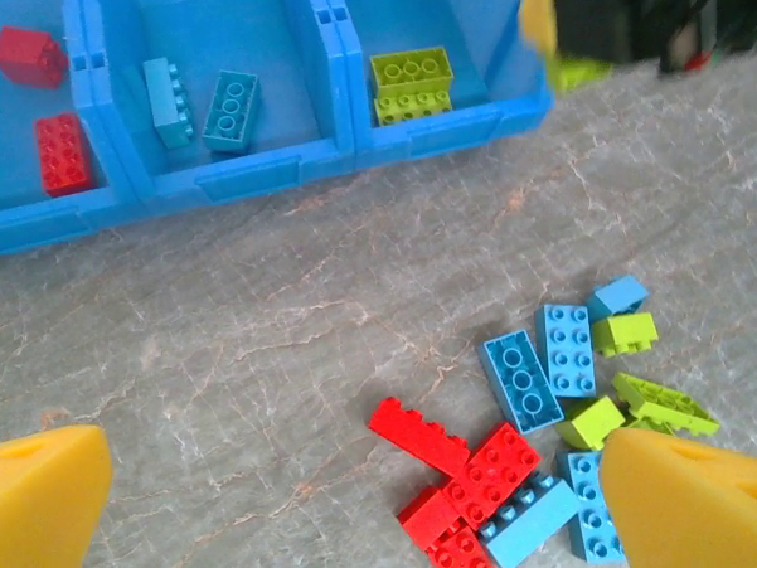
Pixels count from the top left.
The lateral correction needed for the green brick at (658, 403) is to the right.
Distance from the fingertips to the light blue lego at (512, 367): 26.8 centimeters.
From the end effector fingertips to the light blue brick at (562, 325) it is 29.8 centimeters.
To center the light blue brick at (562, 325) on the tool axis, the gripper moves 14.8 centimeters right and 11.8 centimeters down.
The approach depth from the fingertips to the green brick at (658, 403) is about 18.6 centimeters.
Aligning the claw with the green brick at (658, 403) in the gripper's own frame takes 20.1 centimeters right and 15.0 centimeters down.
